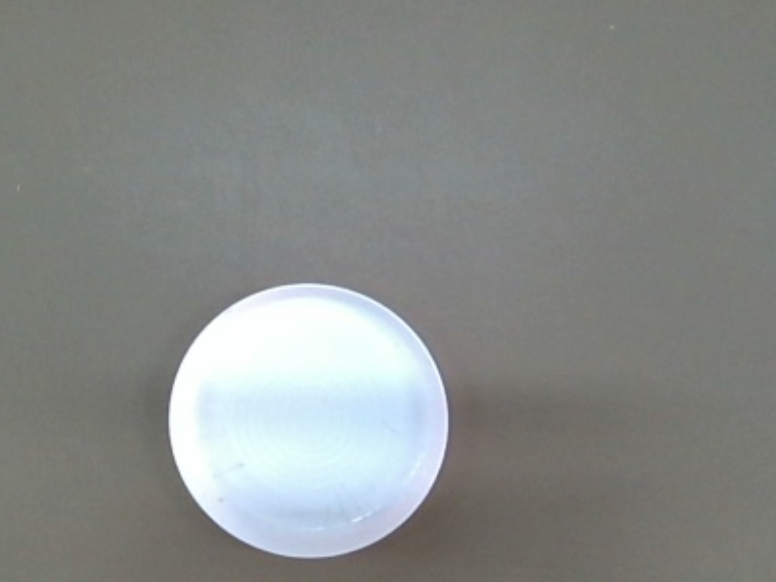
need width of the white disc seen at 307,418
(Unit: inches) About 7.3 inches.
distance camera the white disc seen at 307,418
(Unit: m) About 0.512 meters.
